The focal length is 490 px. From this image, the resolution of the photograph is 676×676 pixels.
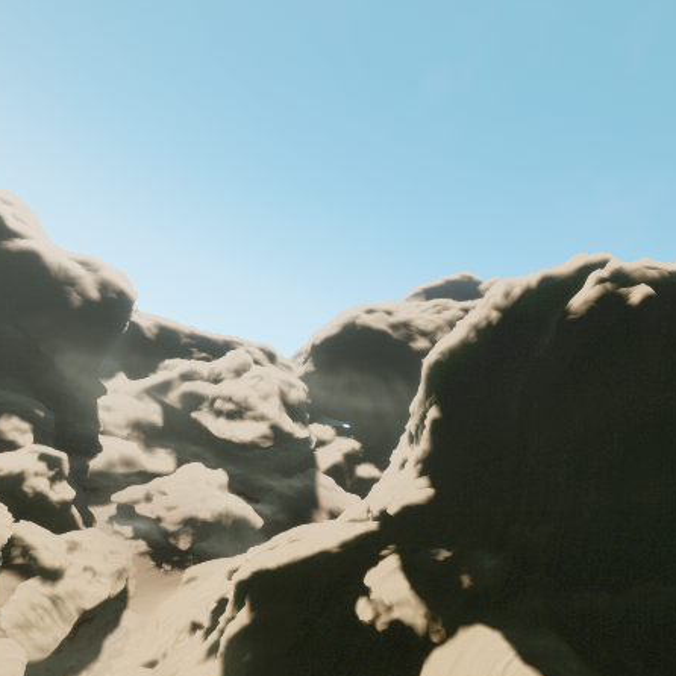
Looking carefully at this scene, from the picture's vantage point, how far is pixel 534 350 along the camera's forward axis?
33503 mm

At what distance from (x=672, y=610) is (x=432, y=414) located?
1794 centimetres

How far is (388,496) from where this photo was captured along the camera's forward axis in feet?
113

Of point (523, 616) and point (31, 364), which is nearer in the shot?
point (523, 616)

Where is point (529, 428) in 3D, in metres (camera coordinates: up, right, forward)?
(-6.24, 13.20, 32.06)

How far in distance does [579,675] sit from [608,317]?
19.7 meters

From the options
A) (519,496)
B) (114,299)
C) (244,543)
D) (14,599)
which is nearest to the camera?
(519,496)

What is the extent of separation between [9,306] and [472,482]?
68.3m

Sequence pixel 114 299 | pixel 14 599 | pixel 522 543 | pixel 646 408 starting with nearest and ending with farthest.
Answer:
pixel 646 408 → pixel 522 543 → pixel 14 599 → pixel 114 299

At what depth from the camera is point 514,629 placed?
25.7 m

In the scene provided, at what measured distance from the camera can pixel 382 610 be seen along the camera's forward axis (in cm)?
2765

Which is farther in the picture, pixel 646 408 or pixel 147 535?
pixel 147 535

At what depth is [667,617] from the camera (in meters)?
25.1

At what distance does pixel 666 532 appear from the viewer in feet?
95.8

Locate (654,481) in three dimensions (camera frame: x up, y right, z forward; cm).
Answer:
(-916, 2017, 2913)

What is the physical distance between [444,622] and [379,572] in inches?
192

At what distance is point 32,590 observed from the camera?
41.2 m

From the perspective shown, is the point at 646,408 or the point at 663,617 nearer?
the point at 663,617

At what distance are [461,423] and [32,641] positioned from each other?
36.9 metres

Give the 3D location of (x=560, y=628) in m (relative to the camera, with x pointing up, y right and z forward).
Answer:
(-16.66, 12.77, 26.19)

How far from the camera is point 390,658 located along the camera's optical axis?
90.7ft

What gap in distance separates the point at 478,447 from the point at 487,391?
4.03 metres

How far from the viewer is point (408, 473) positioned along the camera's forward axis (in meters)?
37.5
